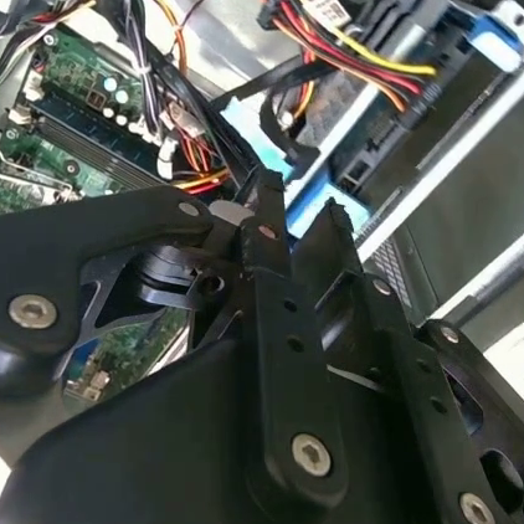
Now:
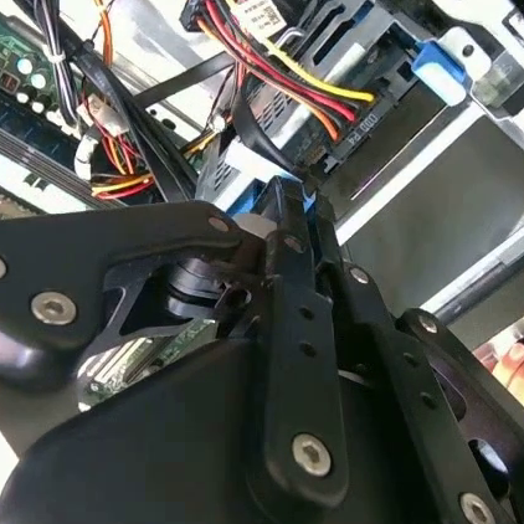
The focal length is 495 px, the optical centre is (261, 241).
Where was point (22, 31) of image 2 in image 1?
[107, 54]
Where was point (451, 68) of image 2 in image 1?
[505, 37]
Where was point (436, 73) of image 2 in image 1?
[491, 42]
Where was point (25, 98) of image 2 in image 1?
[110, 113]
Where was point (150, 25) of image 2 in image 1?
[218, 40]
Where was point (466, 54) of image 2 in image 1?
[518, 23]
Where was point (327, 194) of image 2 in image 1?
[395, 165]
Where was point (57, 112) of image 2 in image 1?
[139, 122]
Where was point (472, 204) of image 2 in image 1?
out of view
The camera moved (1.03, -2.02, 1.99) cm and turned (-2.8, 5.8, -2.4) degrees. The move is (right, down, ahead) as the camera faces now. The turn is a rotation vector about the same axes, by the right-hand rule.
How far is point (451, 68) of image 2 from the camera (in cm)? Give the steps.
Match in image 1: (505, 37)
Lens distortion: small
Without the rotation = (505, 37) rotated by (2.8, -5.8, 2.4) degrees = (458, 27)
Disparity in y = 27 - 68 = -41 px
Pixels from centre = 27 - 241 = -214 px
Depth = (focal length * move down - pixels from centre * move ahead) / disparity = (495 * (-2.02) - (-214) * 1.99) / (-41) = (-999.9 - (-425.86)) / (-41) = -574.04 / (-41) = 14.0 cm
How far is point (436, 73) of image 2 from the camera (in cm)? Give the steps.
Match in image 1: (491, 42)
Lens distortion: small
Without the rotation = (491, 42) rotated by (2.8, -5.8, 2.4) degrees = (445, 31)
Disparity in y = 31 - 73 = -42 px
Pixels from centre = 31 - 241 = -210 px
Depth = (focal length * move down - pixels from centre * move ahead) / disparity = (495 * (-2.02) - (-210) * 1.99) / (-42) = (-999.9 - (-417.9)) / (-42) = -582 / (-42) = 13.9 cm
